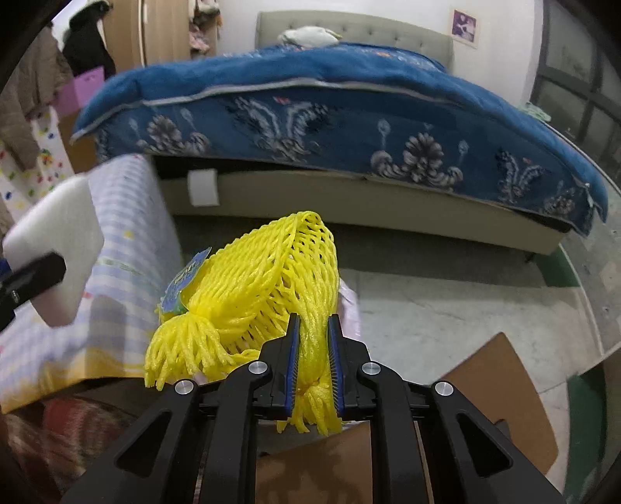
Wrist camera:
- which farther the point at (x=413, y=373) or the point at (x=401, y=253): point at (x=401, y=253)
- which farther the point at (x=253, y=395) or the point at (x=138, y=166): point at (x=138, y=166)
- which farther the point at (x=111, y=217) or the point at (x=326, y=277): point at (x=111, y=217)
- camera depth of the point at (x=170, y=122) (cm): 40.6
- distance between the point at (x=401, y=253) and the point at (x=326, y=277) (cm): 71.6
- estimated 3D distance, the point at (x=111, y=217) to the point at (x=138, y=166) (cm): 21.6
- Euclidean the point at (x=253, y=395)–the point at (x=413, y=373) (cm): 59.8
